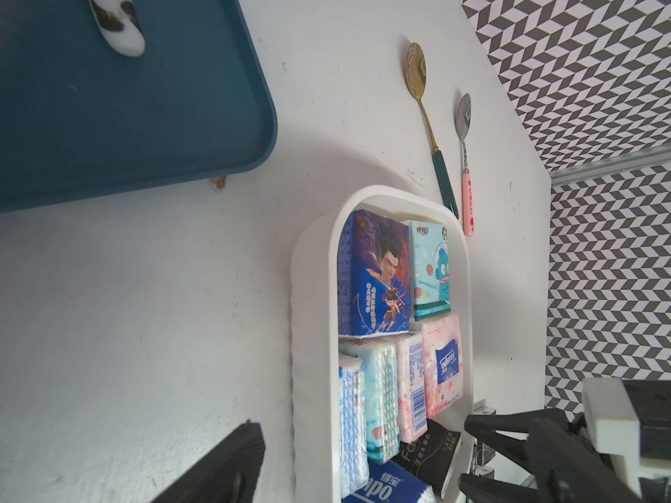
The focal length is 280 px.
How far are the blue cartoon packet near (376, 269) and the teal packet near (430, 269) from each other, in m?
=> 0.067 meters
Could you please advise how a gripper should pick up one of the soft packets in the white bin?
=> Grip it gently by its opposite sides so the soft packet isn't crushed.
What is the distance between the camera and pixel (128, 102), in m?
=> 0.163 meters
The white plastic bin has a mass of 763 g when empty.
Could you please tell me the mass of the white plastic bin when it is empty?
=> 763 g
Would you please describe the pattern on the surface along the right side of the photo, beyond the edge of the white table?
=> It has a repeating geometric pattern of black, white and grey shapes.
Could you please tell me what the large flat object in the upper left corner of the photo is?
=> It is a dark blue tray with rounded corners.
How far is pixel (657, 49) from me, looking through this camera, in m?
=> 0.404 meters
